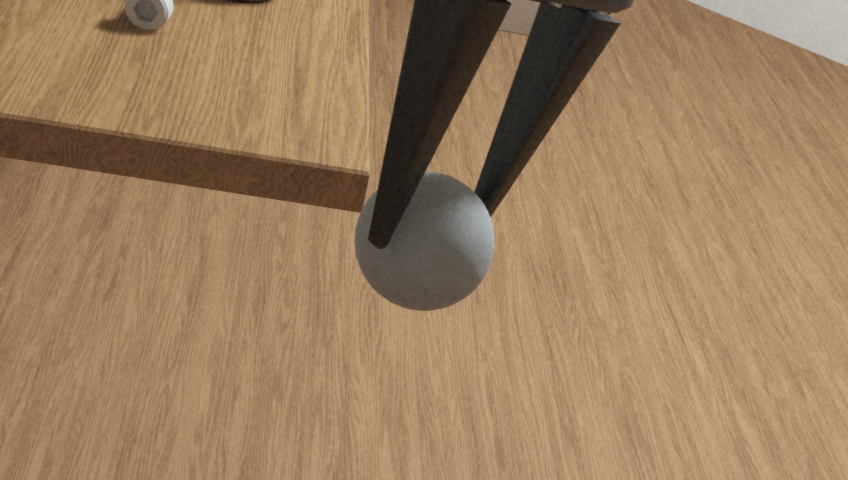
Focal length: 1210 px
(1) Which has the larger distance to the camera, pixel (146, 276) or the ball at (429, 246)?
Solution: Pixel (146, 276)
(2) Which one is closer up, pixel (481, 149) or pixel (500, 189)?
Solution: Pixel (500, 189)
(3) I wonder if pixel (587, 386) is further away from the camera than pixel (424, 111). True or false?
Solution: True
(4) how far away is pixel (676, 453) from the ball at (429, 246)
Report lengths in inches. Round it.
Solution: 55 inches
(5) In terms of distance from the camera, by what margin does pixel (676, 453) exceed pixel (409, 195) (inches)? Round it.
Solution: 52 inches
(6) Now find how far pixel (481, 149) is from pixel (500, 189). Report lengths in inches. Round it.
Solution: 78 inches
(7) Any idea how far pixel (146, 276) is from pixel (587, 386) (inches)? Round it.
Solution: 28 inches
